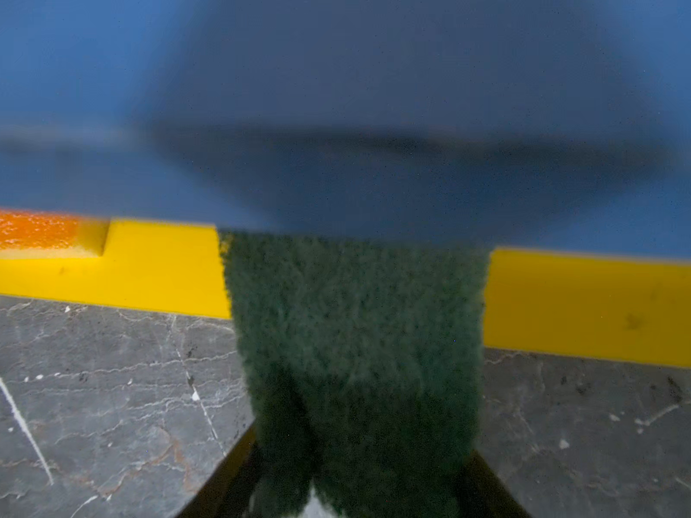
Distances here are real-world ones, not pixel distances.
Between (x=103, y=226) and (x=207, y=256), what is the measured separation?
63 millimetres

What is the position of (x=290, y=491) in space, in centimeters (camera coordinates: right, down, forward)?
(-1.4, 5.6, 7.5)

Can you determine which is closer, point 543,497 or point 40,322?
point 543,497

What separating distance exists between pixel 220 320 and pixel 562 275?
178 millimetres

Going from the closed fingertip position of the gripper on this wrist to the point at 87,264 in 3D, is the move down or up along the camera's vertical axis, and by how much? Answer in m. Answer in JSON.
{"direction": "up", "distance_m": 0.048}

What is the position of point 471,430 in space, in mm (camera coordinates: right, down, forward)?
(31, 40, 71)

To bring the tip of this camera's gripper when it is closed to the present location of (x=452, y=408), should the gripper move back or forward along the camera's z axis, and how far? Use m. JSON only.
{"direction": "back", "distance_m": 0.025}

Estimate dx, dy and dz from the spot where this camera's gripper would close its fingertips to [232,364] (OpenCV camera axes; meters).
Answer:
(-0.061, 0.001, 0.060)

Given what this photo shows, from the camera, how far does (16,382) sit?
0.164 meters

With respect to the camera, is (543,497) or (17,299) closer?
(543,497)

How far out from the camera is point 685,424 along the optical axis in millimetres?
127

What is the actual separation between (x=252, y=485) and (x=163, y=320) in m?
0.130

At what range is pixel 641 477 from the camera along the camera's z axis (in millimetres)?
124

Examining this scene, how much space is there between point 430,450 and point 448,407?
0.012m

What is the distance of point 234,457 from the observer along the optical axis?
0.070 m

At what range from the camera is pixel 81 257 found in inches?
6.45

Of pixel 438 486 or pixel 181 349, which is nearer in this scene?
pixel 438 486

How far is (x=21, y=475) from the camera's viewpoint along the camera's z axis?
0.150 metres

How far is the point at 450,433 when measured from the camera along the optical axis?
7.1cm

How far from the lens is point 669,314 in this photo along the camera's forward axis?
13.0 centimetres

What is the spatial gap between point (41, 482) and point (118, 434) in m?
0.041

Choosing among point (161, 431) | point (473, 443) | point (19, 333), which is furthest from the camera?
point (19, 333)

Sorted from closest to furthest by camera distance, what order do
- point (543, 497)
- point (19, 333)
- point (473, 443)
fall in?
point (473, 443)
point (543, 497)
point (19, 333)

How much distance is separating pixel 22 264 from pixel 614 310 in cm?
31.1

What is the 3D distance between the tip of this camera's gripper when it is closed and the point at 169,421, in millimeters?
110

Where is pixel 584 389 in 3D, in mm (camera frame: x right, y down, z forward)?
(114, 58, 135)

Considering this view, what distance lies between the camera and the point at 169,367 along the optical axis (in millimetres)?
157
